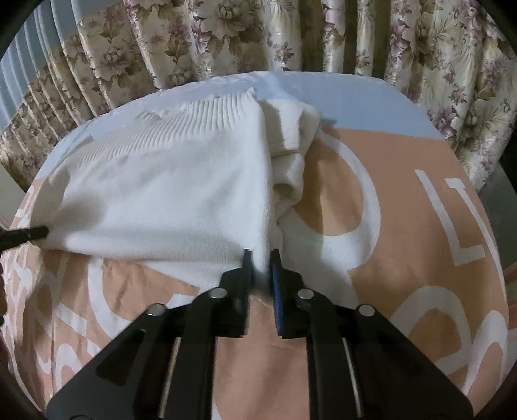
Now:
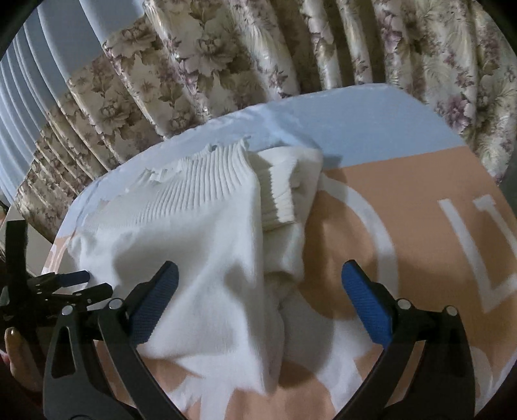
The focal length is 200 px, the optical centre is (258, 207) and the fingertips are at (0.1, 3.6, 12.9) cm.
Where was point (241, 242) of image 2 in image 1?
[249, 157]
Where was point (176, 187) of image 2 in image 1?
[180, 120]
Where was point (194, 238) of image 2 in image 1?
[197, 158]
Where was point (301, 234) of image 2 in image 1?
[302, 162]
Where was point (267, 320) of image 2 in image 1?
[270, 223]
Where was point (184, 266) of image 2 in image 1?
[184, 182]
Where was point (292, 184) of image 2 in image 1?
[299, 125]
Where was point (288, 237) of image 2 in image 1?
[292, 160]
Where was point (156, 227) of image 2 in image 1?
[155, 151]
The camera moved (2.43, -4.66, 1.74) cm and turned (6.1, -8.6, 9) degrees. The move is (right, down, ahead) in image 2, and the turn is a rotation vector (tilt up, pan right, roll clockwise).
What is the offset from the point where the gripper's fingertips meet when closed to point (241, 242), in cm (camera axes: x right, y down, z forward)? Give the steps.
Match in image 1: (249, 157)
Lens distortion: small
Corrected for the turn = (249, 157) rotated by (-6.1, 8.6, -9) degrees = (273, 179)
Disparity in y = 179 - 242 = -63 px
Pixels from centre = 179 - 207 = -28 px
Depth = (focal length × move down - pixels from centre × move ahead) / disparity = (200 × (-4.66) - (-28) × 1.74) / (-63) = (-932 - (-48.72)) / (-63) = -883.28 / (-63) = 14.0 cm
Right of the camera = (x - centre x) × depth / focal length = (241 - 258) × 14.0 / 200 = -1.2 cm
Down from the camera = (y - centre y) × depth / focal length = (242 - 207) × 14.0 / 200 = 2.5 cm
Offset = (right, down, depth) - fingertips = (-1.2, 2.5, 14.0) - (0.1, 3.6, 12.9) = (-1.3, -1.1, 1.1) cm
Would closing now pinch that exact spot? maybe
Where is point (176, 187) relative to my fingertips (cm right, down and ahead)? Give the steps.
Match in image 1: (180, 120)
Lens distortion: too large to triangulate
Estimated depth ≈ 23.3 cm
Right of the camera ≈ -10.2 cm
Down from the camera ≈ -2.4 cm
Offset = (right, down, depth) - fingertips = (-10.2, -2.4, 23.3) - (0.1, 3.6, 12.9) = (-10.3, -6.0, 10.4) cm
Would closing now pinch that exact spot? no
